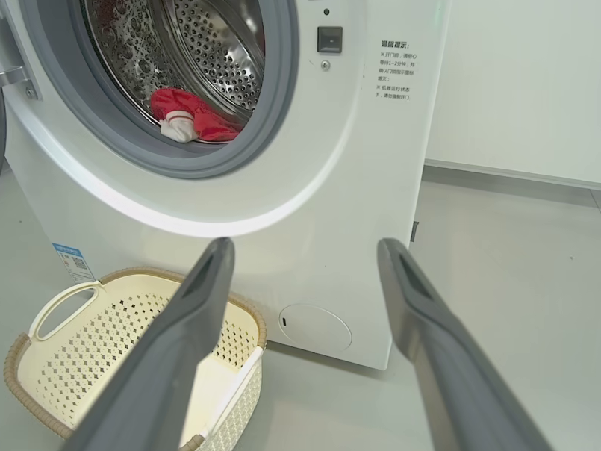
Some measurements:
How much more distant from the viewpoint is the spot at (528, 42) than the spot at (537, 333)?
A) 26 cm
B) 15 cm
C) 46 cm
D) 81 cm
B)
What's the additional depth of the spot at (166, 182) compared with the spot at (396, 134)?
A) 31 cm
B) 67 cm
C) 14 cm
C)
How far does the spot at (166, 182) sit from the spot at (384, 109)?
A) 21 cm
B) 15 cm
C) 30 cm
C)
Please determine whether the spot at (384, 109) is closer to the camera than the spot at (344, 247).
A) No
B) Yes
B)
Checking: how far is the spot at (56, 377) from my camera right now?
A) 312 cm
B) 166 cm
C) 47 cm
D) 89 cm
C)
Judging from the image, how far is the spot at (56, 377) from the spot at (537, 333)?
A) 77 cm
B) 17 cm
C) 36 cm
A)
